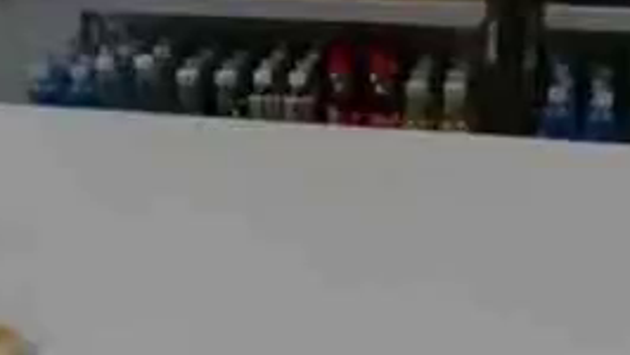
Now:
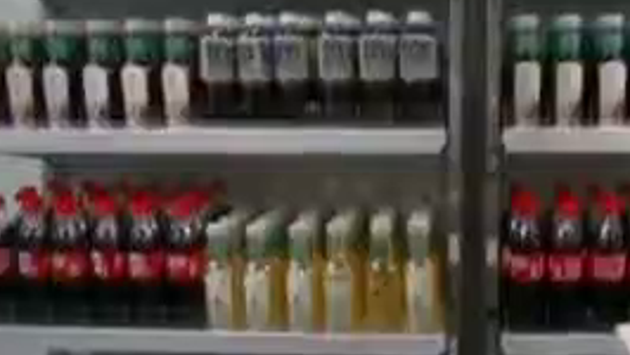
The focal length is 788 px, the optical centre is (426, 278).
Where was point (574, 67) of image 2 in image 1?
out of view
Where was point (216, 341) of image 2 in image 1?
[249, 5]
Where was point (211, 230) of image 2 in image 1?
out of view
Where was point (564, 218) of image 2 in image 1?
out of view
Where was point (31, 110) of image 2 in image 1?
out of view
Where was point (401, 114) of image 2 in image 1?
out of view
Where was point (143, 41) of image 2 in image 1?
out of view
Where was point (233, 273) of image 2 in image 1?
out of view
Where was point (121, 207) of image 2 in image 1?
out of view
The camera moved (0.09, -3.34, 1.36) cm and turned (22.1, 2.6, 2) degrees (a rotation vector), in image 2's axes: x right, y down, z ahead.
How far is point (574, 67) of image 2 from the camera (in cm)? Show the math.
Match in image 1: out of view, so can't triangulate
Depth by eye ≈ 134.6 cm
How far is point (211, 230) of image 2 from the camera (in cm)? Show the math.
Match in image 1: out of view, so can't triangulate
Depth by eye ≈ 139.4 cm
